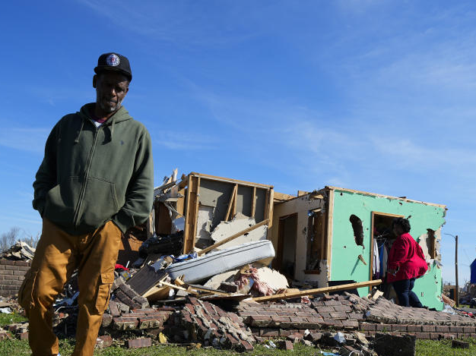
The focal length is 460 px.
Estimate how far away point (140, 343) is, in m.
4.828
